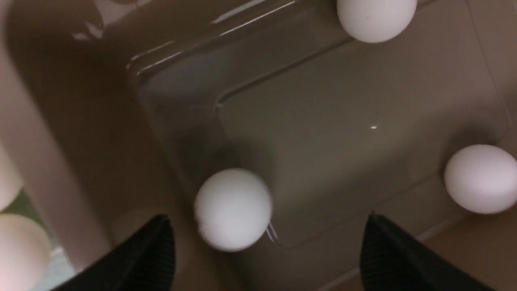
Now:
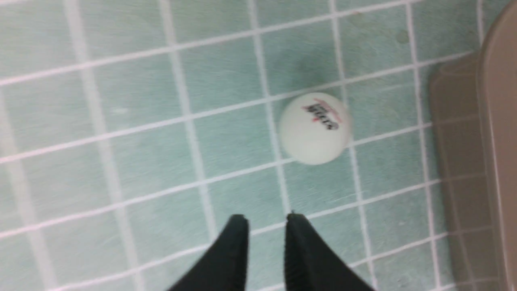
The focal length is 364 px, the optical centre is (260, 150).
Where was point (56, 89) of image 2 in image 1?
out of view
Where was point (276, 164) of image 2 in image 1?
out of view
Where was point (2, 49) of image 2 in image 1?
out of view
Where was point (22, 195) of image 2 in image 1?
out of view
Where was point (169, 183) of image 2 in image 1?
out of view
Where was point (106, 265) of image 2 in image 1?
out of view
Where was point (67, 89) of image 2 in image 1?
out of view
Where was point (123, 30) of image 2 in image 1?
out of view
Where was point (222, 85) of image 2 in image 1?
out of view
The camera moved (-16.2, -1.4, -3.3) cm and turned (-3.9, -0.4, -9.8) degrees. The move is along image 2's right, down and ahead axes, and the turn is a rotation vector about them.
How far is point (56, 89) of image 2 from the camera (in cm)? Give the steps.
In image 1: out of view, so can't triangulate
Depth by eye ~ 19.6 cm
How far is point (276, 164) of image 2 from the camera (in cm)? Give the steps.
In image 1: out of view, so can't triangulate
Depth by eye ~ 22.2 cm
